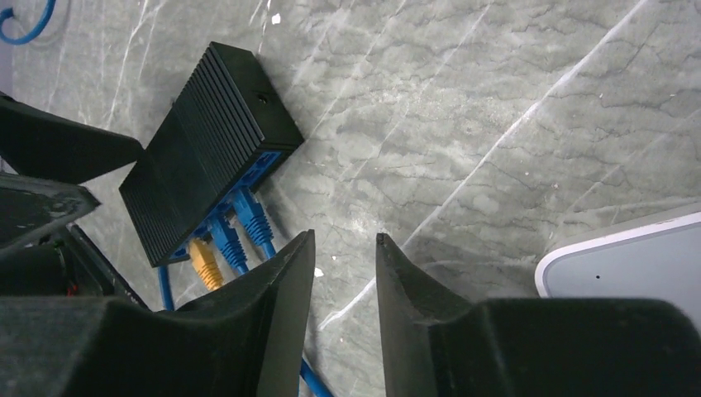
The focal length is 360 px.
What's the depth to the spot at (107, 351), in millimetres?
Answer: 31 millimetres
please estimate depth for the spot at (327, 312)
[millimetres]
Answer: 193 millimetres
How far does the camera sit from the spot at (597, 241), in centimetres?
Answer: 10.3 centimetres
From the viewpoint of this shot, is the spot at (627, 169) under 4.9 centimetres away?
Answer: nope
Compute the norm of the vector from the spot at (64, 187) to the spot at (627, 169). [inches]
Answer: 9.1 inches
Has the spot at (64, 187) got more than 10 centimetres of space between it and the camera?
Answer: yep
